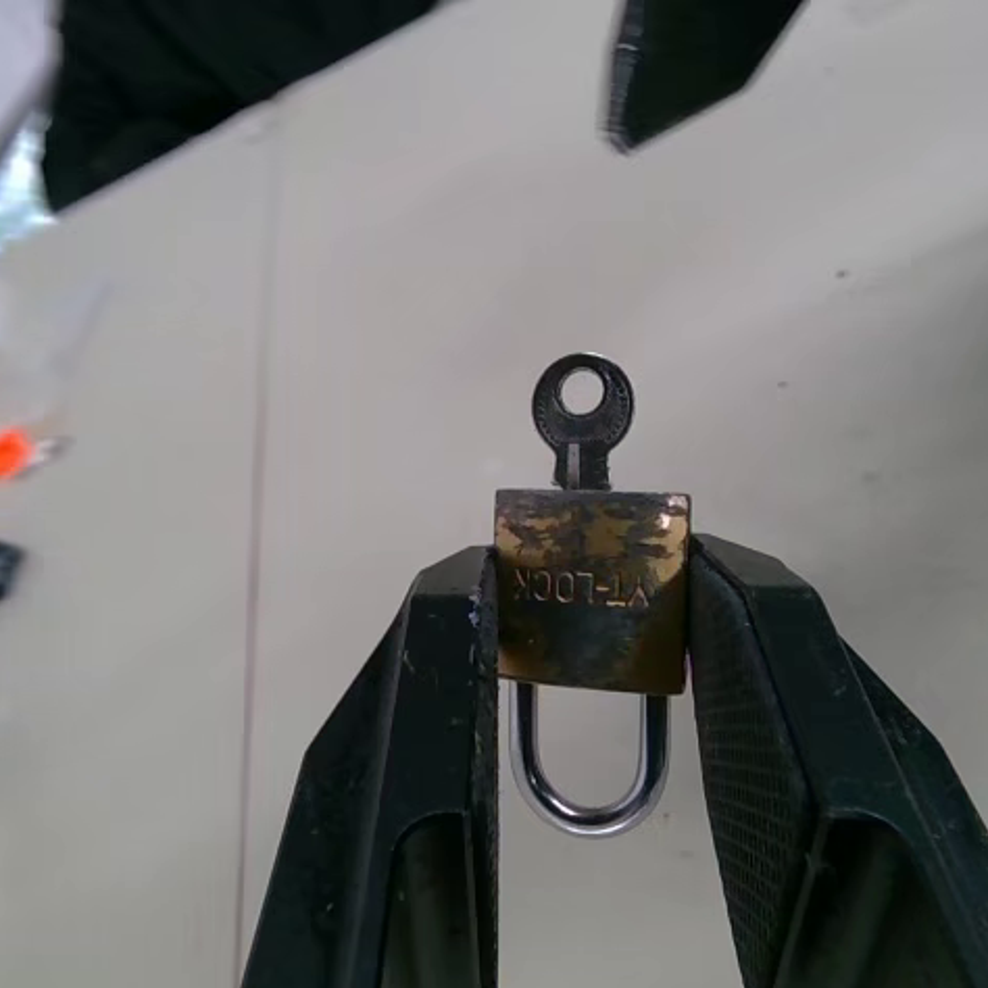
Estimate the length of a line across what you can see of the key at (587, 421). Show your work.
Real span: about 1.3 cm
Opposite edges: (534, 421), (632, 421)
Apparent span = 632 - 534 = 98 px
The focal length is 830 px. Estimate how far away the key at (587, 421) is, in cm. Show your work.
Depth = focal length * real span / apparent span = 830 * 1.3 / 98 = 11.0 cm
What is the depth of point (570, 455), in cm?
10.7
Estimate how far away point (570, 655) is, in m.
0.096
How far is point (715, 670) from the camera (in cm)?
8.3
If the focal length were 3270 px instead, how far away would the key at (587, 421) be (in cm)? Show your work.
Depth = focal length * real span / apparent span = 3270 * 1.3 / 98 = 43.4 cm
